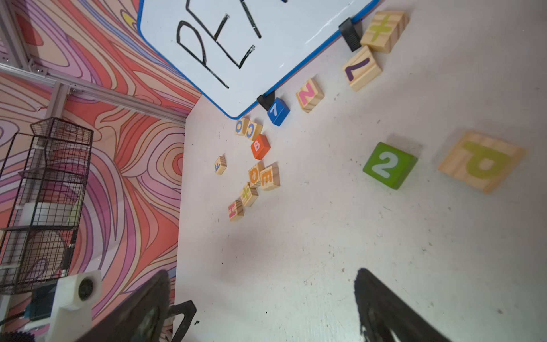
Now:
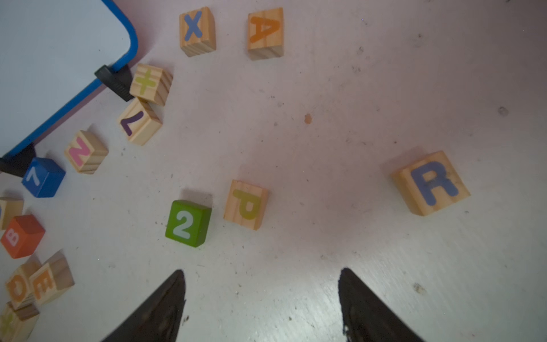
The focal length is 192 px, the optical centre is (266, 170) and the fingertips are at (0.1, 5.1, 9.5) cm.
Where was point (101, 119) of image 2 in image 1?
[324, 70]
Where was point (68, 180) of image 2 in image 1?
[290, 116]
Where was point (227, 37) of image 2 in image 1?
out of view
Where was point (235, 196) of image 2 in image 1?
[465, 149]
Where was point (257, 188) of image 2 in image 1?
[505, 144]
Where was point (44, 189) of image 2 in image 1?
[277, 119]
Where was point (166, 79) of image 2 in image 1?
[402, 24]
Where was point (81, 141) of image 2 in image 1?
[309, 86]
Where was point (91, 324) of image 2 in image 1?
[284, 215]
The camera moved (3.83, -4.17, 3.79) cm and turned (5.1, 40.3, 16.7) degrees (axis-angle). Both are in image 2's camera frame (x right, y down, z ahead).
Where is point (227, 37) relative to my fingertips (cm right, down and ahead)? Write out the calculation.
In image 1: out of view, so can't triangulate
Estimated depth ≈ 18.5 cm
Right of the camera ≈ -3.7 cm
Down from the camera ≈ -12.0 cm
Offset = (right, down, depth) - fingertips = (-3.7, -12.0, 18.5) - (0.1, 5.1, 9.5) = (-3.8, -17.1, 9.0) cm
Would the fingertips close on that exact spot? no
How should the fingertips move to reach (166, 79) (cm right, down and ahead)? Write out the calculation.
In image 1: (402, 24)
Lens distortion: small, but non-square pixels can throw off triangulation
Estimated depth ≈ 18.9 cm
Right of the camera ≈ -9.9 cm
Down from the camera ≈ -8.3 cm
Offset = (right, down, depth) - fingertips = (-9.9, -8.3, 18.9) - (0.1, 5.1, 9.5) = (-10.0, -13.4, 9.4) cm
Would the fingertips close on that exact spot? no
